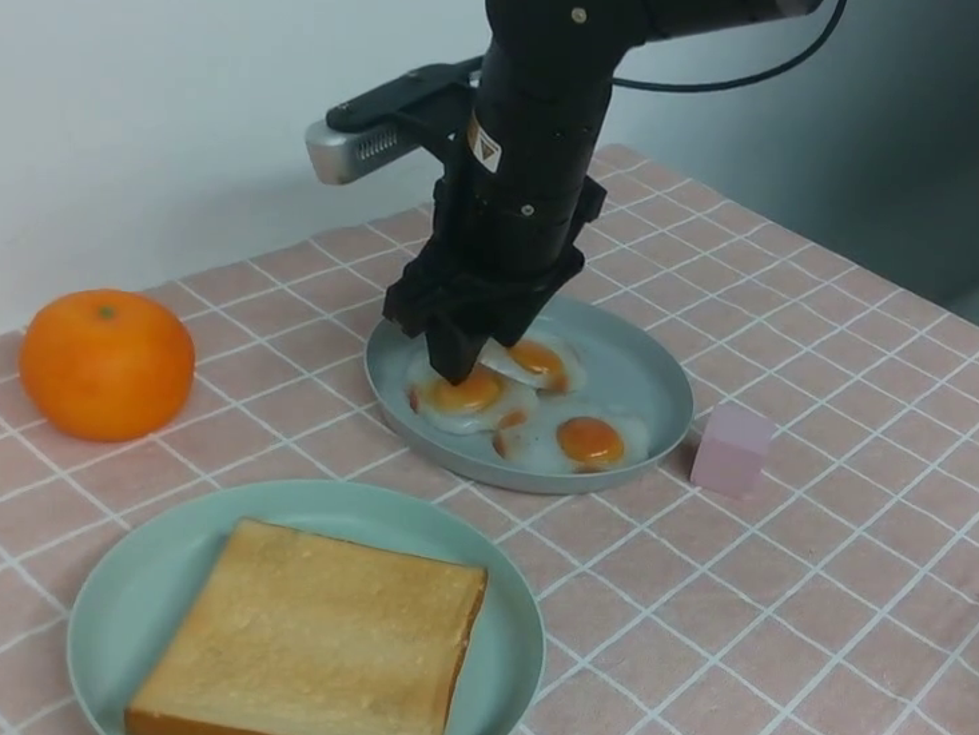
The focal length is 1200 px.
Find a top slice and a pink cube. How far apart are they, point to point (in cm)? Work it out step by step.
Top slice: at (309, 667), depth ≈ 48.6 cm
Pink cube: at (736, 429), depth ≈ 70.0 cm
Offset across the image ≈ 22.1 cm
Depth offset = 70.0 − 48.6 = 21.4 cm
Straight-line distance = √(offset across the image² + depth offset²) = √(22.1² + 21.4²) = 30.8 cm
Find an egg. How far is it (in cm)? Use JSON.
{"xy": [576, 436], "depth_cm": 67.5}
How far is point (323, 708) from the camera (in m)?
0.471
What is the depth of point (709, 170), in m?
1.084
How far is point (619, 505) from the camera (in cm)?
67.5
